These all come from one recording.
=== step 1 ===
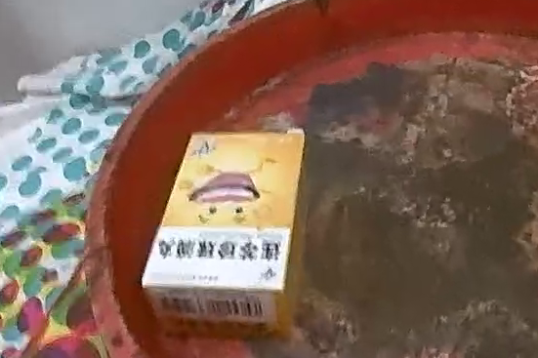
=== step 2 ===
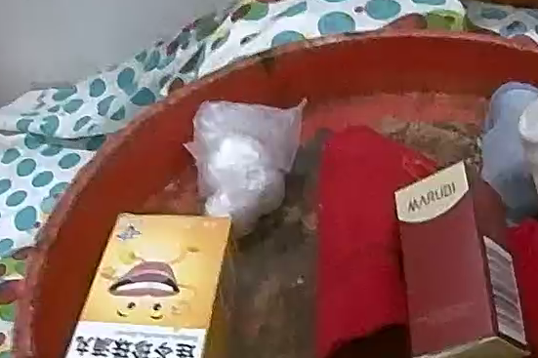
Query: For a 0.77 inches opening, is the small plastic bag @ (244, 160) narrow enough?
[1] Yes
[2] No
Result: [2] No
